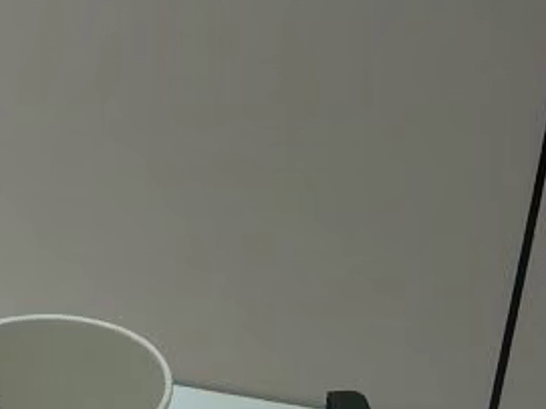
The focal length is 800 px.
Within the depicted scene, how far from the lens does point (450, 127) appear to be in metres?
0.39

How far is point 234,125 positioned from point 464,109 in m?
0.11

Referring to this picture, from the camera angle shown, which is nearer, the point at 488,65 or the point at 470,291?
the point at 488,65

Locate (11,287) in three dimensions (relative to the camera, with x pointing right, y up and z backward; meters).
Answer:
(-0.154, -0.049, -0.452)

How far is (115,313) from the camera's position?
1.469ft

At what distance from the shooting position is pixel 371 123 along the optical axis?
1.275 ft

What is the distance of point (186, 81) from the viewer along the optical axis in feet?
1.29

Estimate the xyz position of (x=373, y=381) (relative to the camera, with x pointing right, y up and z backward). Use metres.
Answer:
(0.052, -0.095, -0.441)

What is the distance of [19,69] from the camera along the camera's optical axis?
1.317 ft

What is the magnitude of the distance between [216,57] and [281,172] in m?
0.07

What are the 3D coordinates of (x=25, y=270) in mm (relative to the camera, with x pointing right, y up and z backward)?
(-144, -39, -446)

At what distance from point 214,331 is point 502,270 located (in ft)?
0.50

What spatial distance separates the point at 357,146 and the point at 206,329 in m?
0.13

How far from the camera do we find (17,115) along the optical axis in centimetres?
41.1

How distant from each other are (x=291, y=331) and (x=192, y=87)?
0.14 meters

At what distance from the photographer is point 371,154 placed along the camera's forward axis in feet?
1.29

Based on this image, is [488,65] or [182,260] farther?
[182,260]

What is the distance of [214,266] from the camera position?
428 mm

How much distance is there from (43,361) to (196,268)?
14.6cm

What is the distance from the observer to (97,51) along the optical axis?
0.39 meters
